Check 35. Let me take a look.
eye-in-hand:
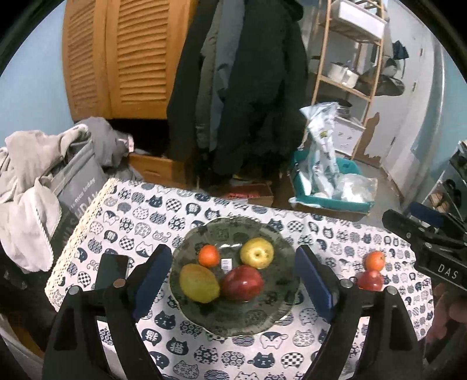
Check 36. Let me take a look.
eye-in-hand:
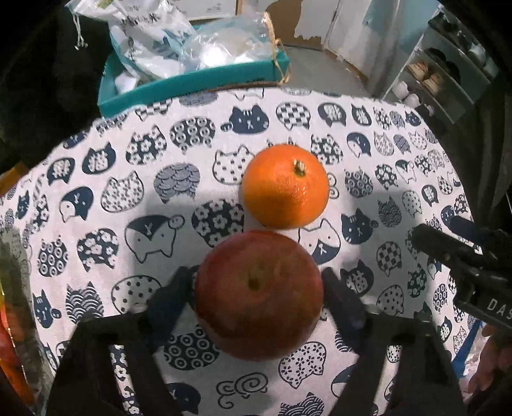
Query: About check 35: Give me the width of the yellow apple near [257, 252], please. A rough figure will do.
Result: 61 millimetres
